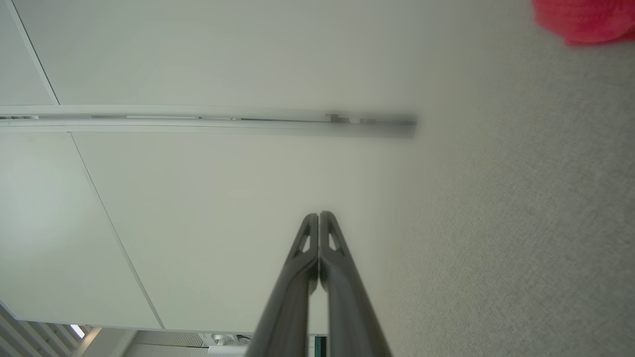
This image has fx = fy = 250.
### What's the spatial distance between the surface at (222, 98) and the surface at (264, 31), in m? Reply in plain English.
As the crow flies, the surface at (222, 98) to the surface at (264, 31) is 0.15 metres.

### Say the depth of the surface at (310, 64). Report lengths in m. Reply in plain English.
Seen from the camera, the surface at (310, 64) lies at a depth of 0.45 metres.

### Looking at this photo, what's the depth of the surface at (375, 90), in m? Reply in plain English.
From the lens, the surface at (375, 90) is about 0.47 metres away.

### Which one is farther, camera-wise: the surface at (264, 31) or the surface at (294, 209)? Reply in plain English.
Out of the surface at (264, 31) and the surface at (294, 209), the one further from the camera is the surface at (294, 209).

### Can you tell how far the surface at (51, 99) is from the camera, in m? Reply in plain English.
The surface at (51, 99) sits 0.50 metres from the camera.

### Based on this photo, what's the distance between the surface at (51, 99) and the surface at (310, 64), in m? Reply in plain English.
A string stretched from the surface at (51, 99) to the surface at (310, 64) would measure 0.55 metres.

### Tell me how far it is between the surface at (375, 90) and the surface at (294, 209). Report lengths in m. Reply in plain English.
The real-world distance between the surface at (375, 90) and the surface at (294, 209) is approximately 0.32 metres.

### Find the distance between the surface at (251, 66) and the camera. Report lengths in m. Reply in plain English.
In camera coordinates, the surface at (251, 66) has a depth of 0.46 metres.

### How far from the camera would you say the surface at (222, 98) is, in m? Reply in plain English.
The camera is separated from the surface at (222, 98) by 0.49 metres.

